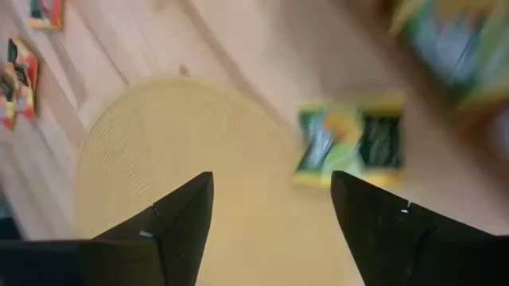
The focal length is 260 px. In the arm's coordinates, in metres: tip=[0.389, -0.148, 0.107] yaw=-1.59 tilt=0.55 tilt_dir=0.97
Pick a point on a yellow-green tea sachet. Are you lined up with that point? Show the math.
Yellow-green tea sachet: at (349, 143)
Where the gripper would land: (330, 157)
Error right in the image: about 0.015 m
Error up in the image: about 0.012 m
Image right, in the arm's axes = (cos(yaw), sin(yaw)) = (cos(-1.59), sin(-1.59)) = (-0.019, -1.000)
Image up, in the arm's axes = (-sin(yaw), cos(yaw)) = (1.000, -0.019)
Move = error right * image right + error up * image up = 0.015 * (-0.019, -1.000) + 0.012 * (1.000, -0.019) = (0.012, -0.015) m
Goal = tip + move = (0.389, -0.148) + (0.012, -0.015) = (0.401, -0.163) m
Distance to move = sqrt(0.012^2 + (-0.015)^2) = 0.019 m
Lined up (within 0.02 m)? 0.019 < 0.02, so yes
